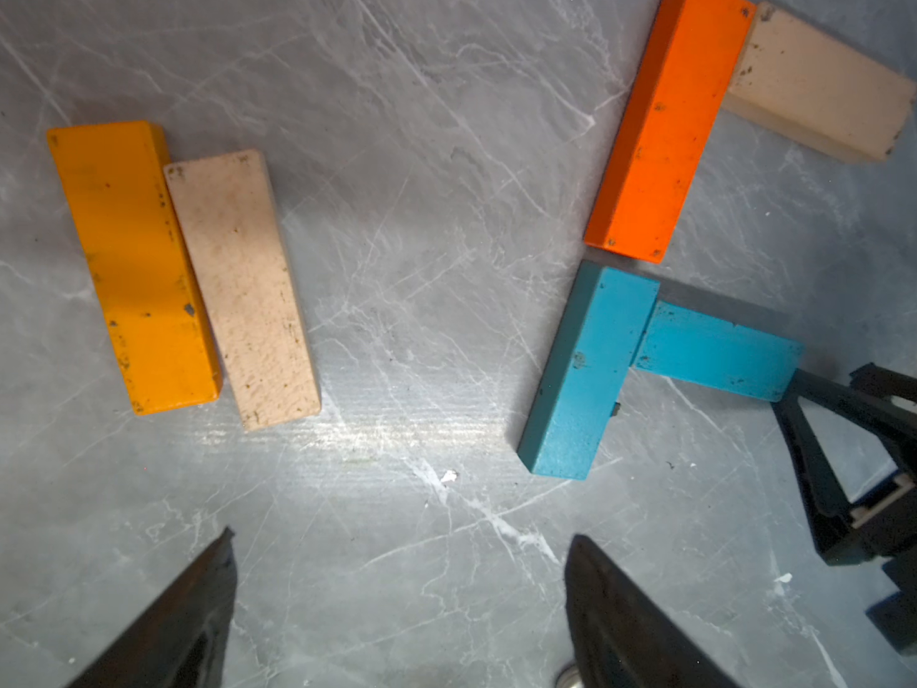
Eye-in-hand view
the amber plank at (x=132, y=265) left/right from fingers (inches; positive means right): -3
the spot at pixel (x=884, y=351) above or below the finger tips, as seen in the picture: above
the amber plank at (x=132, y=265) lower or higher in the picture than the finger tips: higher
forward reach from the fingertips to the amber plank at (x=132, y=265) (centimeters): 6
